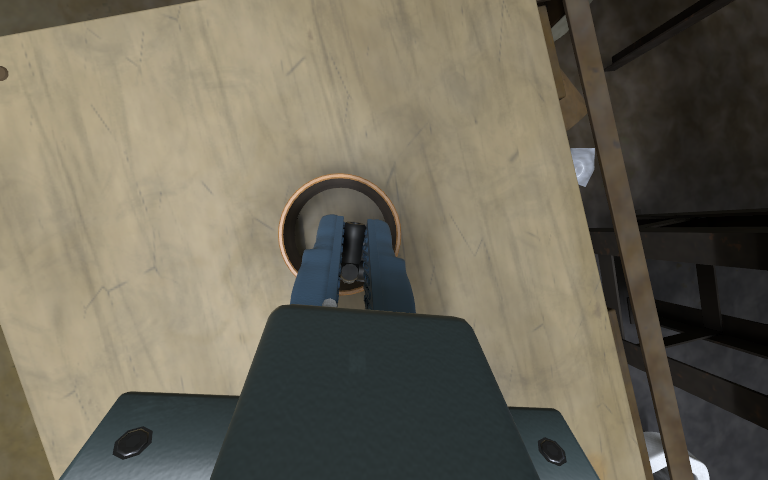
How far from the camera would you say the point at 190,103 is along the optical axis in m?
0.234

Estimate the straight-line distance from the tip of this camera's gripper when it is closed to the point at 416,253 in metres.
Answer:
0.099

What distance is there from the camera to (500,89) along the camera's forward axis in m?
0.262

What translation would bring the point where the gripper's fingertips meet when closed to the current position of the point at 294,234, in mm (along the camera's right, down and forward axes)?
(-51, 0, 78)

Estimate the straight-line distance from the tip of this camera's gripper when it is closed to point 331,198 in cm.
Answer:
8.8

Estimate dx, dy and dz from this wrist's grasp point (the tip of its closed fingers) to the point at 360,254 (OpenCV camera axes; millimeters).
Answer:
(4, 11, -4)

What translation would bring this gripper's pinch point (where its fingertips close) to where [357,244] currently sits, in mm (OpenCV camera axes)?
(2, 6, -7)

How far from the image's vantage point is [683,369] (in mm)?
458

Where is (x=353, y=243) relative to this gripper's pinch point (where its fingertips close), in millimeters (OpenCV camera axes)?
(0, 6, -8)

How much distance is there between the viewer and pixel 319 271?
0.114 metres

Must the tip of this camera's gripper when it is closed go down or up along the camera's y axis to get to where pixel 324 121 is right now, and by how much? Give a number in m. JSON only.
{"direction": "up", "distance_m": 0.084}

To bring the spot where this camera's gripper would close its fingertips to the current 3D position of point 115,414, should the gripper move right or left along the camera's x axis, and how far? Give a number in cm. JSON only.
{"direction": "left", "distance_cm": 2.7}

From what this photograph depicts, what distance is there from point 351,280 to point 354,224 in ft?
0.092

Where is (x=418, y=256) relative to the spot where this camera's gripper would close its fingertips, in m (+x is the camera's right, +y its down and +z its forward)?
(0.042, 0.017, 0.090)

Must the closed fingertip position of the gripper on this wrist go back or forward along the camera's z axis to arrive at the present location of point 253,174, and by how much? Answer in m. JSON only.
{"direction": "forward", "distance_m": 0.073}

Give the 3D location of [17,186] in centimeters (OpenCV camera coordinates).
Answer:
(-24.6, -3.6, 22.2)

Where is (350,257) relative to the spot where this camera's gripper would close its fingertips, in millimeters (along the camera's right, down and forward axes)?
(-1, 13, -6)

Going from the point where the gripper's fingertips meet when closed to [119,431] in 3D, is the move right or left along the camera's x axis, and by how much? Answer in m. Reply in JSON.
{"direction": "left", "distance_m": 0.025}
